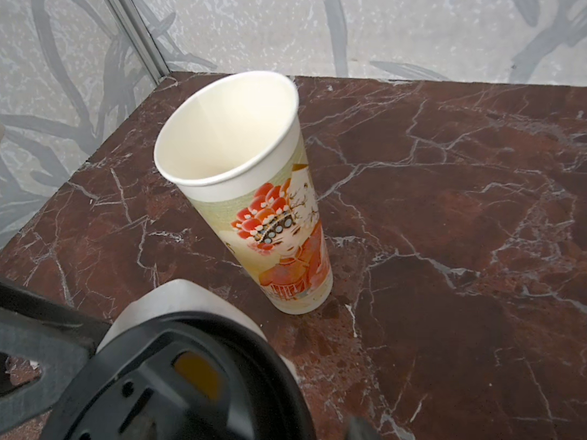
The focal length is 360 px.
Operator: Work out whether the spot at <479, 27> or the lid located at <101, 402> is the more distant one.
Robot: That would be the spot at <479, 27>.
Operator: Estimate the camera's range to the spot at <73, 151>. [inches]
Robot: Depth: 24.3 inches.
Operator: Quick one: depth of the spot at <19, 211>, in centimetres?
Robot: I'd estimate 56.2 centimetres.
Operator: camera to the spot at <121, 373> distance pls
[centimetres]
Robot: Estimated at 10.4 centimetres.
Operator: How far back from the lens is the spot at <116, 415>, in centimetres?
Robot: It's about 9.9 centimetres away.
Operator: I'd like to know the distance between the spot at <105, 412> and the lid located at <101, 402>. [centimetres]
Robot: Around 0.3 centimetres.
